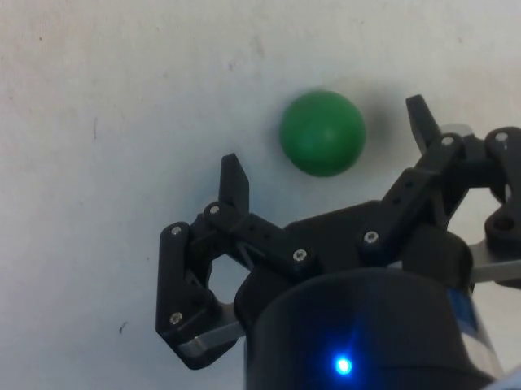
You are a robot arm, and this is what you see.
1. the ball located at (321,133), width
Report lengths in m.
Approximately 0.044 m.
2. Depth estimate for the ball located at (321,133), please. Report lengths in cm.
Somewhere near 23.8 cm.
